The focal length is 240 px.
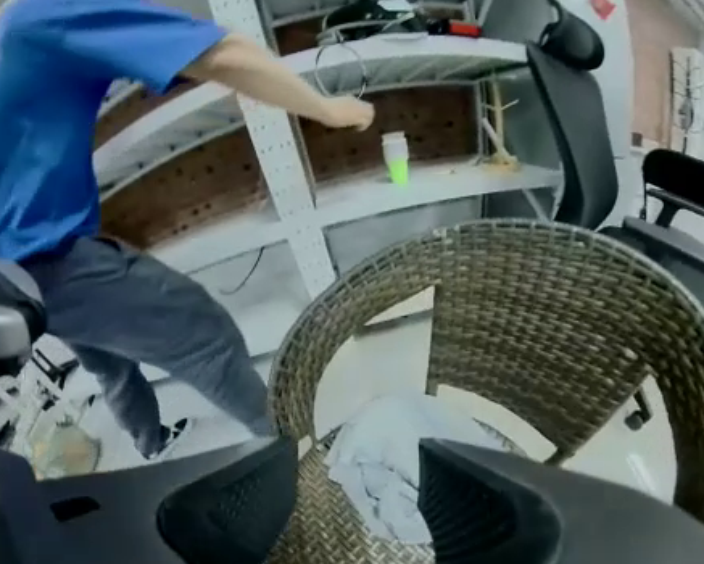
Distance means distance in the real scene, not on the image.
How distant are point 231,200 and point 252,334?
741 mm

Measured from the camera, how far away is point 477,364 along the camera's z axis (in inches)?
12.16

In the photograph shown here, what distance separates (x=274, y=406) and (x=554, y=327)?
378 millimetres

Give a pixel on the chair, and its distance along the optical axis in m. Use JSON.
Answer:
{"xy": [561, 303], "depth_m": 0.220}

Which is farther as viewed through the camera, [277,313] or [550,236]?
[277,313]

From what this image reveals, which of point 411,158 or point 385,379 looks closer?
point 385,379

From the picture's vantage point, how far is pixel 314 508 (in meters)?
0.254

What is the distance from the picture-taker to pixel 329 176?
1253mm

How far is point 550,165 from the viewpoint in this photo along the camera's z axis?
0.808m

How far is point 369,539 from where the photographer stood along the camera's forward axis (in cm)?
21.0

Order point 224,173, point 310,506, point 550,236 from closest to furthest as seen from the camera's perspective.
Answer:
1. point 550,236
2. point 310,506
3. point 224,173

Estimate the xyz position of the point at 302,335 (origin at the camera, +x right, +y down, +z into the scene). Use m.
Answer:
(-0.072, 0.076, 0.334)

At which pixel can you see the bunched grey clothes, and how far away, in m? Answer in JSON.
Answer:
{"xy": [385, 450], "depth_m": 0.277}

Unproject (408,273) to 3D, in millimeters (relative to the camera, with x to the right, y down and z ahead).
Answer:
(75, -13, 322)

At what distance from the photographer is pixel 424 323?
1.068m

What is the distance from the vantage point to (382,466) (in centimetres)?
26.0

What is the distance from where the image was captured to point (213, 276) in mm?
1333

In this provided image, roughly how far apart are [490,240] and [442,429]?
10.51 inches

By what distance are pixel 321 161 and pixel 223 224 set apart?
587mm
